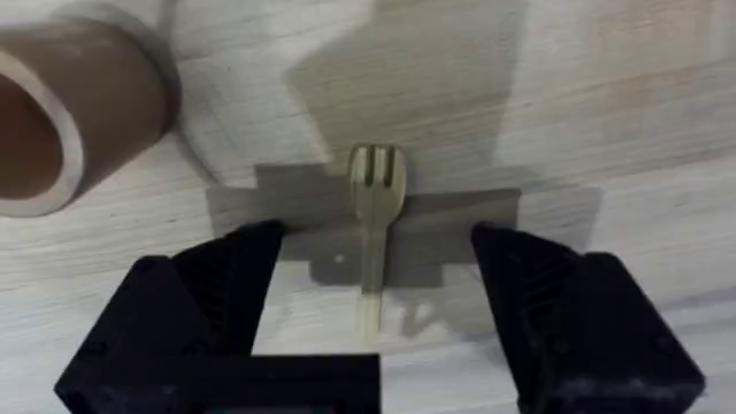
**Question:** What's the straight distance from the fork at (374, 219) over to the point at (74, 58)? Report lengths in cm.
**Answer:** Around 12.7cm.

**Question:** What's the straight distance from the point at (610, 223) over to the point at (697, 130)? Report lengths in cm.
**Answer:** Around 5.4cm.

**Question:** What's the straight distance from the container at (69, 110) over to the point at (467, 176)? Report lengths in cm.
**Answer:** Around 15.1cm.

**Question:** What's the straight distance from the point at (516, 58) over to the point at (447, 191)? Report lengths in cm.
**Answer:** Around 6.4cm.

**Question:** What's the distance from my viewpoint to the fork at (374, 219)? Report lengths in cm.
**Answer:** That's 19.8cm.

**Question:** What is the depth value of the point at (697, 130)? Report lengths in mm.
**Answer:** Somewhere near 184mm.

